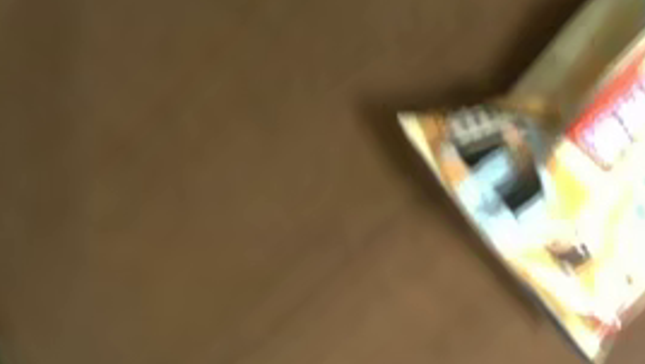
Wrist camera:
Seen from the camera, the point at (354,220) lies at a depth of 424 mm.
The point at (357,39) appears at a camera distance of 412 mm.
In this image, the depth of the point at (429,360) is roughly 423 mm.
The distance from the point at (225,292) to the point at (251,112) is 105 mm.
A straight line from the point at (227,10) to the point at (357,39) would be 76 mm long.
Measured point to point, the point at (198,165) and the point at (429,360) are 165 mm apart.
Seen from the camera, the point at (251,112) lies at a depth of 433 mm.
